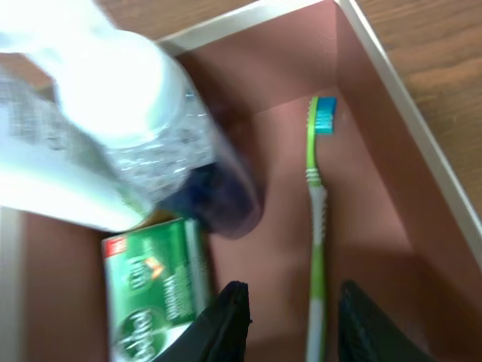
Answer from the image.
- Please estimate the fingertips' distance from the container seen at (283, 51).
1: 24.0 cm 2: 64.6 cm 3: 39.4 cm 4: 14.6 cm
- 4
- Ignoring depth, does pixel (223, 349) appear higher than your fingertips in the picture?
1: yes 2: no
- 2
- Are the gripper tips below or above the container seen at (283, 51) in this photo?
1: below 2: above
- 1
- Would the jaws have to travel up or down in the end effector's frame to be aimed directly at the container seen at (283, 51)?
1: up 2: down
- 1
